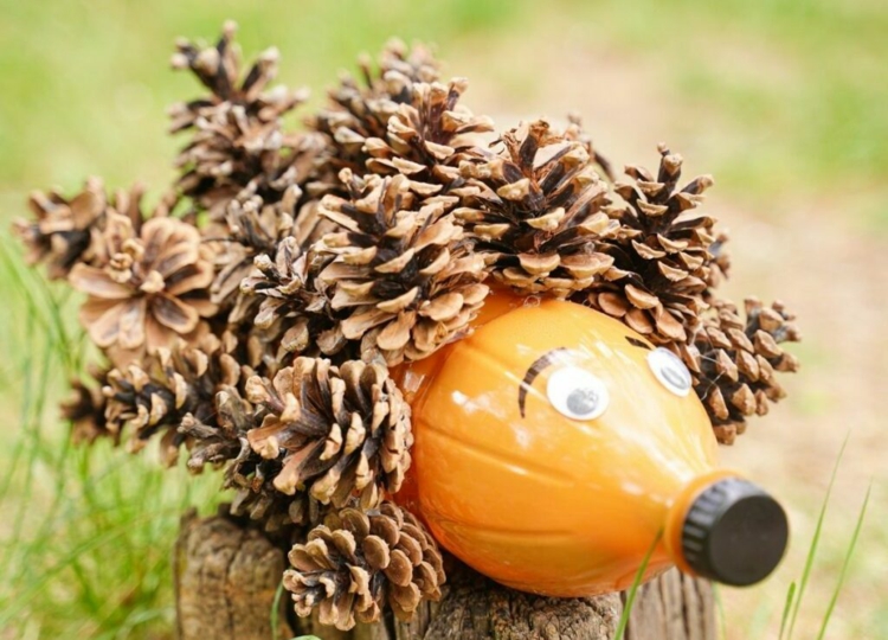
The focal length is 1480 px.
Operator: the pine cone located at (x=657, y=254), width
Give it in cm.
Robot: 4.1
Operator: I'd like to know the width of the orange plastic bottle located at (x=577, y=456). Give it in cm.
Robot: 8.5
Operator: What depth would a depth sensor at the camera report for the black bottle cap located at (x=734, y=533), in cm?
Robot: 41.1
